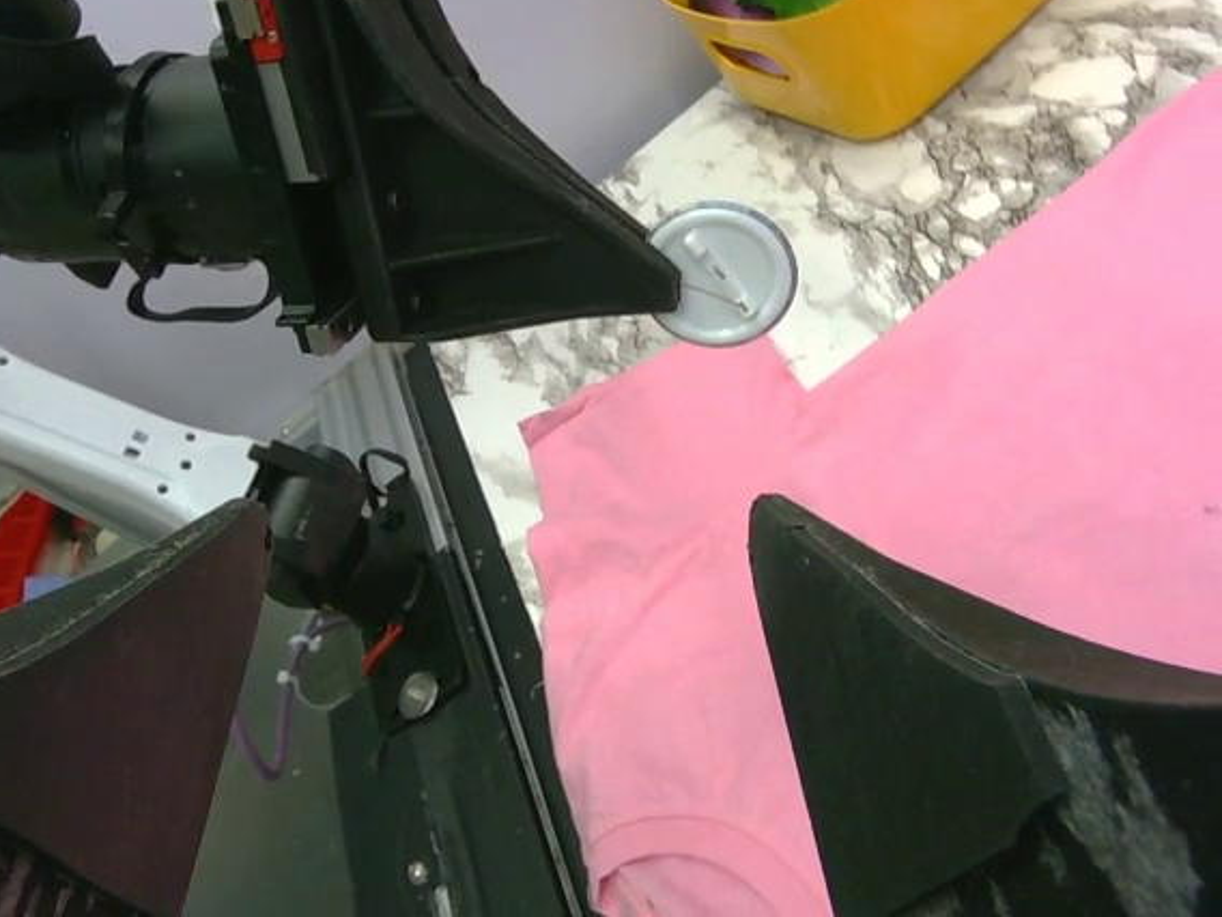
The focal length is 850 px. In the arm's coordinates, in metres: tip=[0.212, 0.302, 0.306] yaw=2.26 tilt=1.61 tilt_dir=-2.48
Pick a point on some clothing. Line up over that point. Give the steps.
Clothing: at (1018, 444)
Going straight down, the gripper lands at: (924, 870)
Offset right in the image ≈ 0.097 m
Offset up in the image ≈ 0.168 m
Image right, in the arm's axes = (cos(yaw), sin(yaw)) = (cos(2.26), sin(2.26)) = (-0.636, 0.772)
Image up, in the arm's axes = (-sin(yaw), cos(yaw)) = (-0.772, -0.636)
Move = offset right * image right + offset up * image up = 0.097 * (-0.636, 0.772) + 0.168 * (-0.772, -0.636) = (-0.191, -0.032) m
Target = tip + move = (0.212, 0.302) + (-0.191, -0.032) = (0.021, 0.270) m
Length of the move = sqrt((-0.191)^2 + (-0.032)^2) = 0.194 m
Lined up before the move (within 0.02 m)? 0.194 >= 0.02, so no
